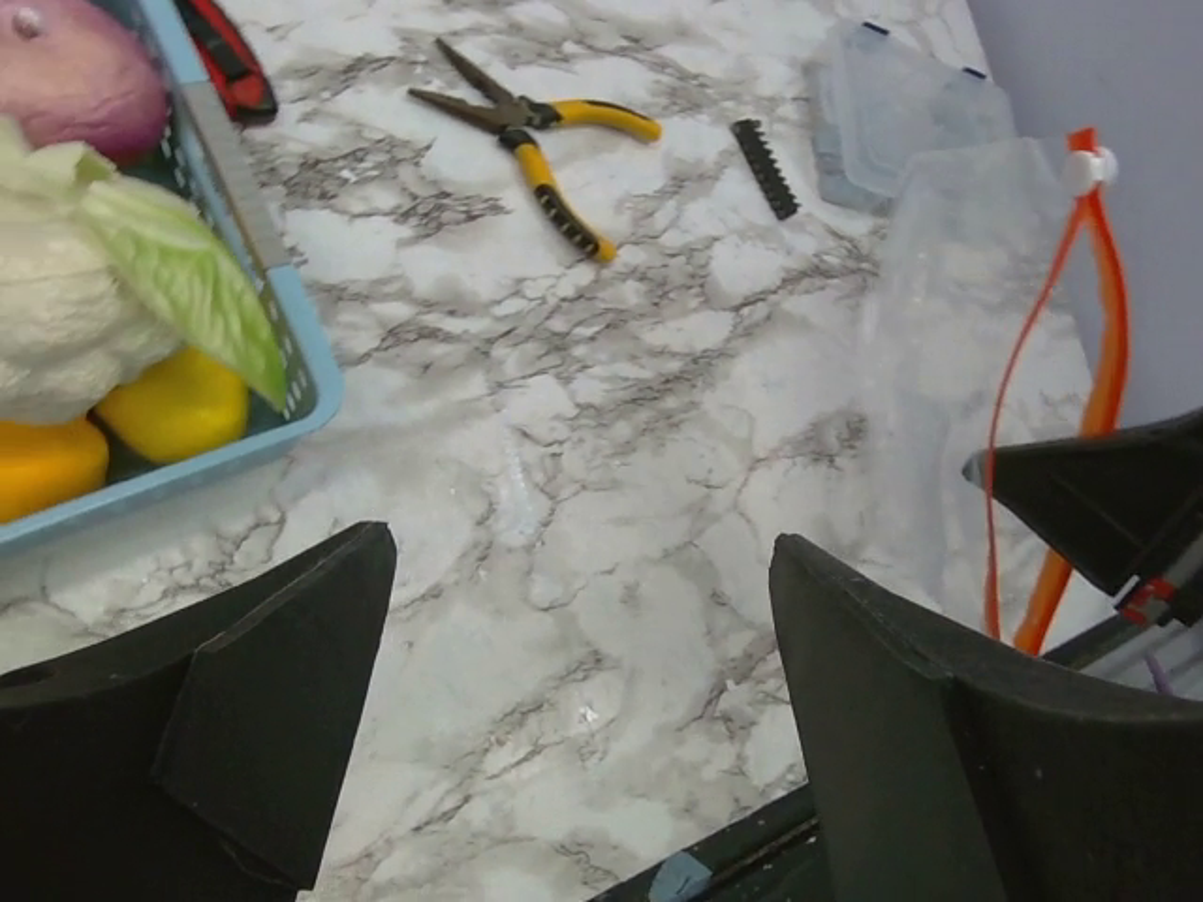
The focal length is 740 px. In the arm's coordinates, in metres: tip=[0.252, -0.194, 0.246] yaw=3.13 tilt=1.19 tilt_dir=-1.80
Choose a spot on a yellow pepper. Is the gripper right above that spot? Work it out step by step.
Yellow pepper: pixel (51, 465)
Going straight down, the gripper lands at: (363, 610)
Gap right in the picture: about -0.121 m
Gap up in the picture: about 0.044 m
Picture right, in the arm's axes = (cos(yaw), sin(yaw)) = (cos(3.13), sin(3.13)) = (-1.000, 0.012)
Picture up, in the arm's axes = (-sin(yaw), cos(yaw)) = (-0.012, -1.000)
Move = gap right * picture right + gap up * picture up = -0.121 * (-1.000, 0.012) + 0.044 * (-0.012, -1.000) = (0.120, -0.045) m
Target = tip + move = (0.252, -0.194) + (0.120, -0.045) = (0.372, -0.239) m
Length of the move = sqrt(0.120^2 + (-0.045)^2) = 0.128 m
Lined up (within 0.02 m)? 0.128 >= 0.02, so no
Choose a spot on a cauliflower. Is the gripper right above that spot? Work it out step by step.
Cauliflower: pixel (78, 339)
Going straight down, the gripper lands at: (363, 610)
Gap right in the picture: about -0.108 m
Gap up in the picture: about 0.065 m
Picture right, in the arm's axes = (cos(yaw), sin(yaw)) = (cos(3.13), sin(3.13)) = (-1.000, 0.012)
Picture up, in the arm's axes = (-sin(yaw), cos(yaw)) = (-0.012, -1.000)
Move = gap right * picture right + gap up * picture up = -0.108 * (-1.000, 0.012) + 0.065 * (-0.012, -1.000) = (0.107, -0.066) m
Target = tip + move = (0.252, -0.194) + (0.107, -0.066) = (0.359, -0.260) m
Length of the move = sqrt(0.107^2 + (-0.066)^2) = 0.126 m
Lined up (within 0.02 m)? 0.126 >= 0.02, so no
